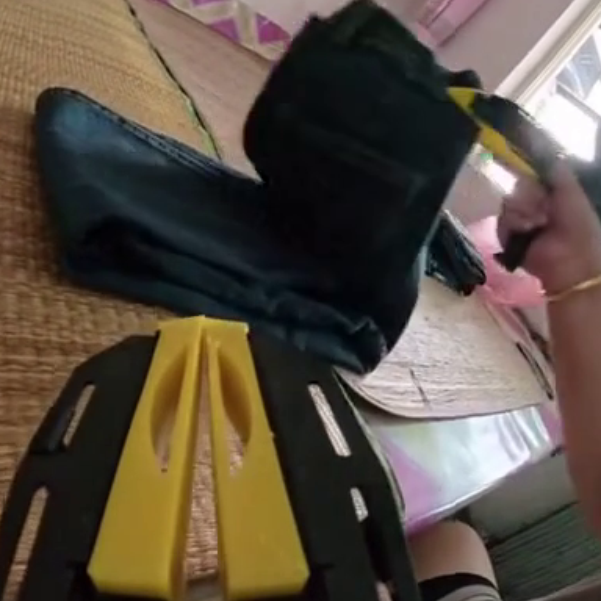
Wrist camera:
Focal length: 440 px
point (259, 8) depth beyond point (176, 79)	1.35 m
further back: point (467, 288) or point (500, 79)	point (500, 79)
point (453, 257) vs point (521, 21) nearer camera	point (453, 257)
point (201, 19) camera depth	2.26 m
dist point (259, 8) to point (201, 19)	0.37 m
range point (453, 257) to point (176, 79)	0.92 m
